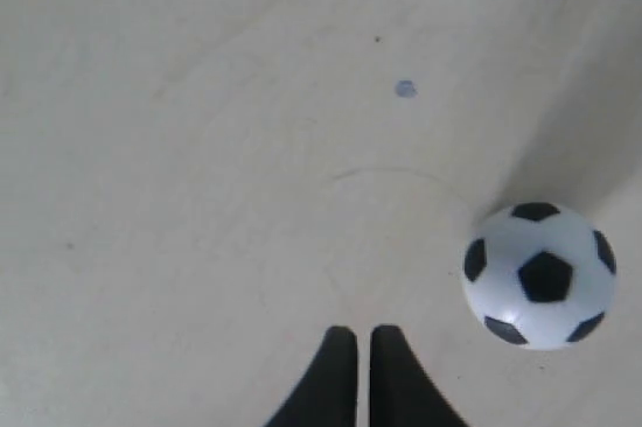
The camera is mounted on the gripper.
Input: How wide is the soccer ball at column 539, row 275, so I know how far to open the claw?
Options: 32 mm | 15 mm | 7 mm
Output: 32 mm
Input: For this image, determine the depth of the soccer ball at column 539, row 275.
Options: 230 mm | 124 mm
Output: 124 mm
